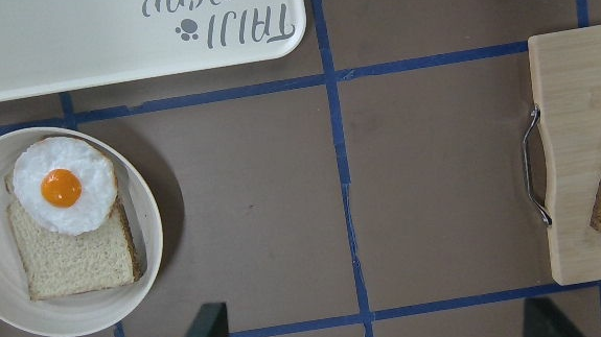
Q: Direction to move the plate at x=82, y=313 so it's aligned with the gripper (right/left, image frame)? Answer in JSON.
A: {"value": "right"}
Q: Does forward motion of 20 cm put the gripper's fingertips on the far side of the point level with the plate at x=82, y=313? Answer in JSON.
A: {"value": false}
